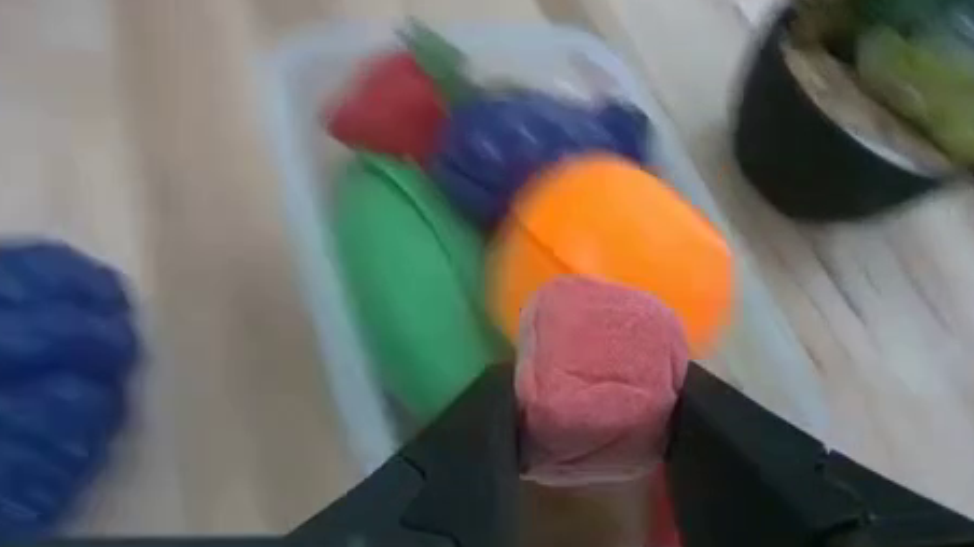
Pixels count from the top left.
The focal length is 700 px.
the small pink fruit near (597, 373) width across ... 2.3 cm
